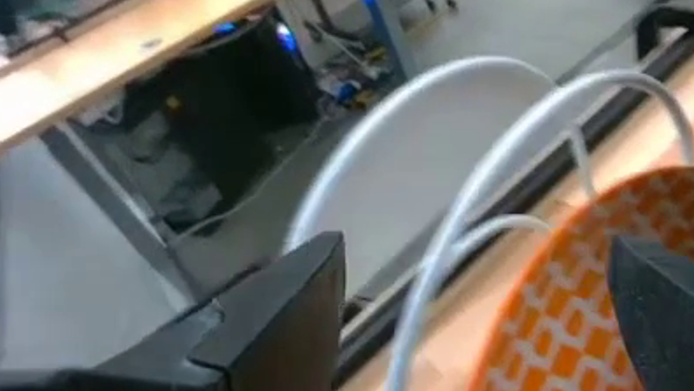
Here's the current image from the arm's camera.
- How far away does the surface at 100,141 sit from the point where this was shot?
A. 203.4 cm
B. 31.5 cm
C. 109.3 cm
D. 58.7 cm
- A
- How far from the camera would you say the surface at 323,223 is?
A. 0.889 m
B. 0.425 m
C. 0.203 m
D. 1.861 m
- C
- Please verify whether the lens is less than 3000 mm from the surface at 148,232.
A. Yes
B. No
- A
